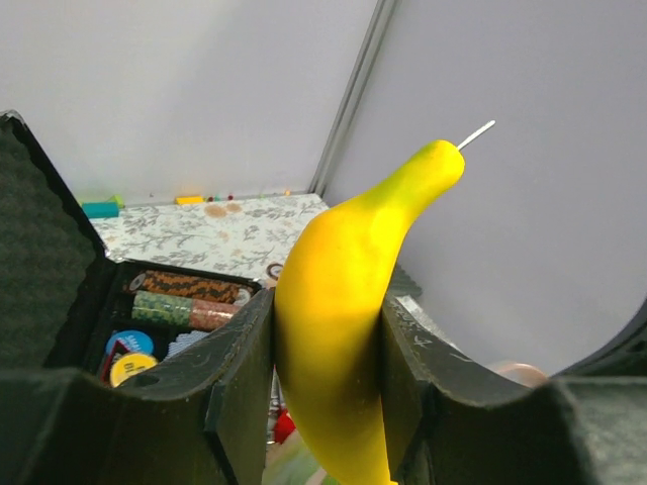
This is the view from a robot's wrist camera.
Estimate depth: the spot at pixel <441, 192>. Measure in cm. That's 12.7cm.
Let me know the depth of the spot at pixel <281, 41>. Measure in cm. Looks like 71.0cm.
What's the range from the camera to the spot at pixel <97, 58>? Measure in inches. The depth is 22.9in.
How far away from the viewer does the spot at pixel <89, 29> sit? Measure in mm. About 554mm.
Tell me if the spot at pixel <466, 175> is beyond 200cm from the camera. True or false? False
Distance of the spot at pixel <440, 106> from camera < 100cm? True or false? True
